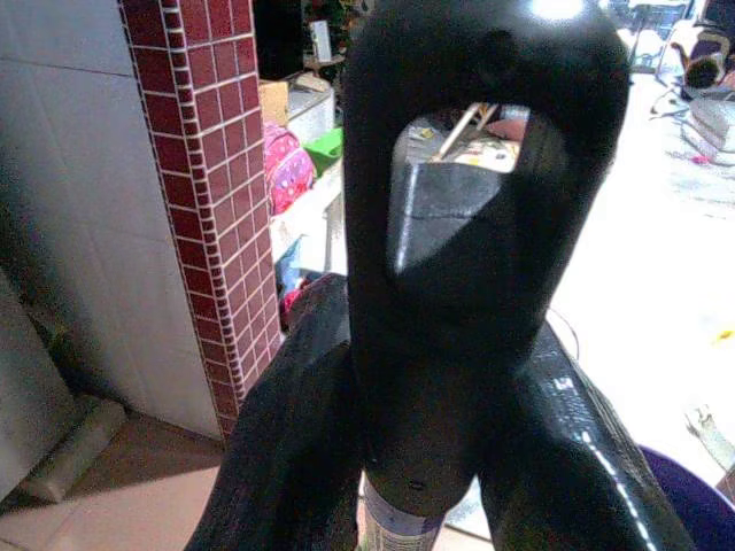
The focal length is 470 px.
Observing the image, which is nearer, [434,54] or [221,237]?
[434,54]

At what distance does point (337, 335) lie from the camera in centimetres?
6.8

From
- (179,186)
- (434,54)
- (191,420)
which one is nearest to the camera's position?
(434,54)

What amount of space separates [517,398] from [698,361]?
139.5cm

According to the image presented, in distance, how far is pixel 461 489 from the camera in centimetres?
7.7

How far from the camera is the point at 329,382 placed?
0.06 m

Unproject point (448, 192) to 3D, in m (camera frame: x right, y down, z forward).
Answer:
(0.011, -0.011, 0.065)

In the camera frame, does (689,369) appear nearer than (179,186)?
No

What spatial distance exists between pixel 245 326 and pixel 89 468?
18.29 inches

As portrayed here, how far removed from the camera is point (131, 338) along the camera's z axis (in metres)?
0.85

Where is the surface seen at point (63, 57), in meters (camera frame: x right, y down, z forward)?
(-0.352, -0.246, 0.546)

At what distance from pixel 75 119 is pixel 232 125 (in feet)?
0.64

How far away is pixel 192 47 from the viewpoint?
51.3 cm

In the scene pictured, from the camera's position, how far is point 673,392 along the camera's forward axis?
1.09m

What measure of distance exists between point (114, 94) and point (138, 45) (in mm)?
76

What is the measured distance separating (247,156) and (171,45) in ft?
0.66

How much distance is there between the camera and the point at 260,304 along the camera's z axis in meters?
0.82

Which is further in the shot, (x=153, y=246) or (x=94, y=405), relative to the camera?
(x=94, y=405)

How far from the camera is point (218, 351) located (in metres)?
0.77

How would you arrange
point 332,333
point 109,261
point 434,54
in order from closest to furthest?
point 434,54 → point 332,333 → point 109,261

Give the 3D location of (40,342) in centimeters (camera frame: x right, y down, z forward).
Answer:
(-55.8, 12.6, 80.2)

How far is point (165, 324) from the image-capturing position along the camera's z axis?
78.6 centimetres

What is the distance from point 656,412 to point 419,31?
123.6 centimetres
